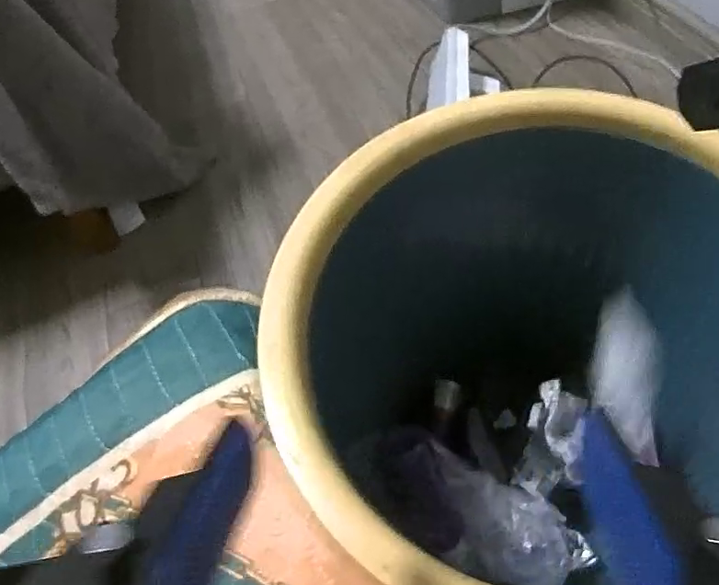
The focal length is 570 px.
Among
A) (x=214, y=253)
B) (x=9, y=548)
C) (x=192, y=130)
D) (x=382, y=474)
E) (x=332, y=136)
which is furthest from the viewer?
(x=192, y=130)

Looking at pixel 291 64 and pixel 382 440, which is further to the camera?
pixel 291 64

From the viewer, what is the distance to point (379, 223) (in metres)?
0.271

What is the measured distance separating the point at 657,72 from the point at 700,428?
1.934 ft

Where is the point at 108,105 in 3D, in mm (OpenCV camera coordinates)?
(-268, -193, 533)

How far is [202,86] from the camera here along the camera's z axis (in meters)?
0.824

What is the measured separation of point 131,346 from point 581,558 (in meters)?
0.306

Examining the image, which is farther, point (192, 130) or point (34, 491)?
point (192, 130)

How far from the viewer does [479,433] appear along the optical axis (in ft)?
1.212

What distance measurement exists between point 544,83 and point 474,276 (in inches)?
19.25

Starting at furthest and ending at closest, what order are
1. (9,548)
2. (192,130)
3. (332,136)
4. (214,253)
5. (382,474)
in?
1. (192,130)
2. (332,136)
3. (214,253)
4. (382,474)
5. (9,548)

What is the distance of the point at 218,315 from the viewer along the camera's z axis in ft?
0.880

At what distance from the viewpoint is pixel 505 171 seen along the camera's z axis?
29.2 centimetres

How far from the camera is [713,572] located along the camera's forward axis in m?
0.062

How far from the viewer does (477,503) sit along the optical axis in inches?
13.25

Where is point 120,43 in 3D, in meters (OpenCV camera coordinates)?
(-0.494, -0.492, 0.994)

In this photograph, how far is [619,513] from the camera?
0.087m

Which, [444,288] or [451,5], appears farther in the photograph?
[451,5]

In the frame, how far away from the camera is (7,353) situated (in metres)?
0.583

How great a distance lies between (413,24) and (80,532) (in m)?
0.851

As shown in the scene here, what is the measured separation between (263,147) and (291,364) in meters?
0.553

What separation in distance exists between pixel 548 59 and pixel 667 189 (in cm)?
55.1

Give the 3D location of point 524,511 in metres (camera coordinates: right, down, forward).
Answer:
(0.100, 0.137, 0.322)
